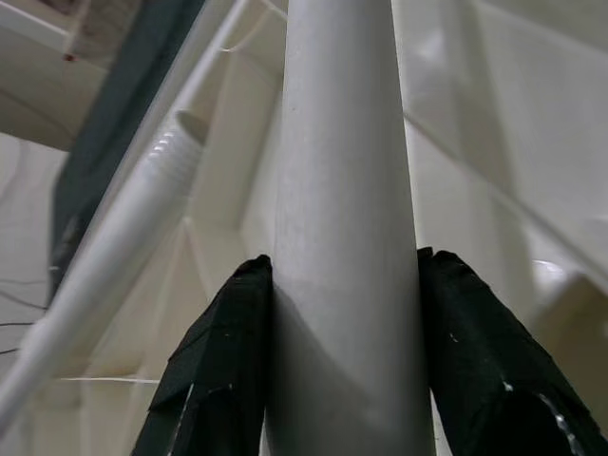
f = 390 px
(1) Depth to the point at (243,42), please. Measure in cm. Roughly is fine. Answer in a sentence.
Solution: The range from the camera to the point at (243,42) is 20 cm.
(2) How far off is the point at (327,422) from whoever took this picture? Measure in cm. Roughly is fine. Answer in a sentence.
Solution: The point at (327,422) has a depth from the camera of 7 cm.
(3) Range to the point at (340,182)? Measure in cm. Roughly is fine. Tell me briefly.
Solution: The camera depth at the point at (340,182) is 9 cm.
